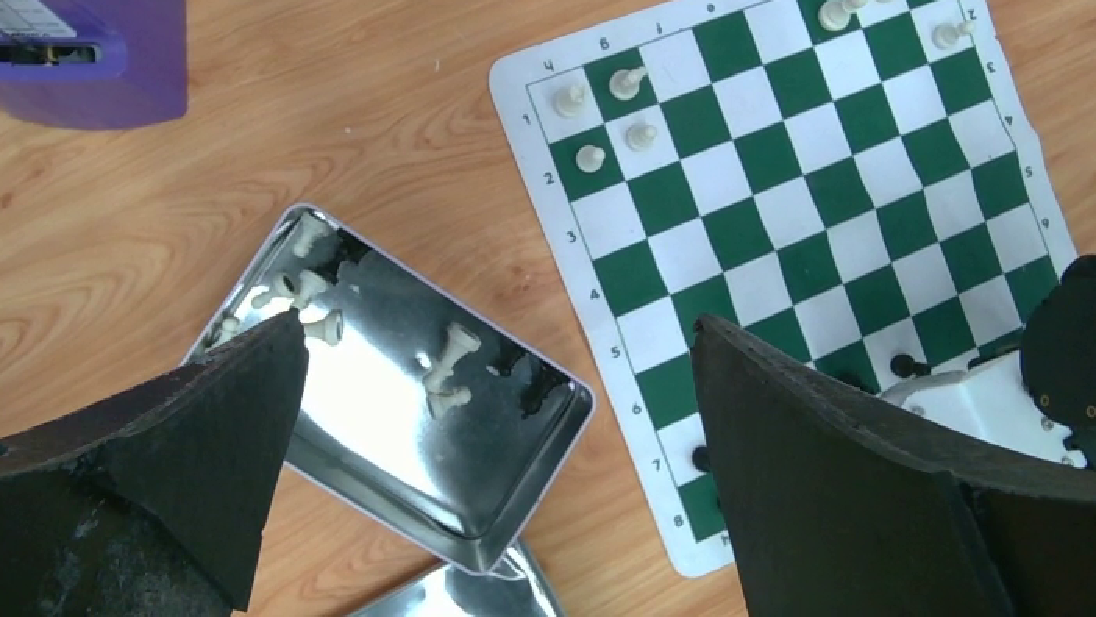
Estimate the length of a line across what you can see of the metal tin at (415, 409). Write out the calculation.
Physical size ≈ 19.9 cm
Opposite edges: (233, 290), (544, 494)
Size in pixels = sqrt((544 - 233)^2 + (494 - 290)^2) = 372 px
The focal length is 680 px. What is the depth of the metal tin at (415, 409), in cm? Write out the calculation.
Distance from the camera = focal length * physical size / size in pixels = 680 * 19.9 / 372 = 36.4 cm
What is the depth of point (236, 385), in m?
0.109
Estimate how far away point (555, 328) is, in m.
0.403
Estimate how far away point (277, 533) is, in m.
0.380
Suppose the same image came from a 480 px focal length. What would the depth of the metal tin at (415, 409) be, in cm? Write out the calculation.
Distance from the camera = focal length * physical size / size in pixels = 480 * 19.9 / 372 = 25.7 cm
